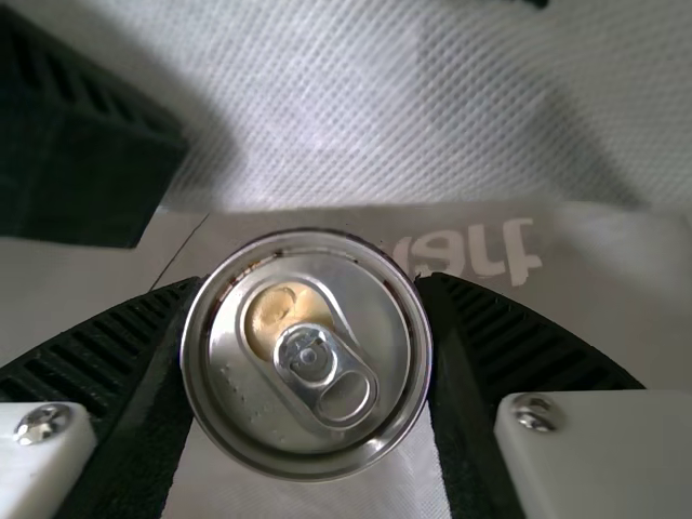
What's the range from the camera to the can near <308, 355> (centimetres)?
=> About 9.0 cm
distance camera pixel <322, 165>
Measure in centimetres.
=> About 7.4 cm
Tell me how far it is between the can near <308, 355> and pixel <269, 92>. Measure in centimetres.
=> About 5.2 cm
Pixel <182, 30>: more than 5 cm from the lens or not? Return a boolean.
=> True
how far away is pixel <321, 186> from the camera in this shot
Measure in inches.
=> About 3.0 in
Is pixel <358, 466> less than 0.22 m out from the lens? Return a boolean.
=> True
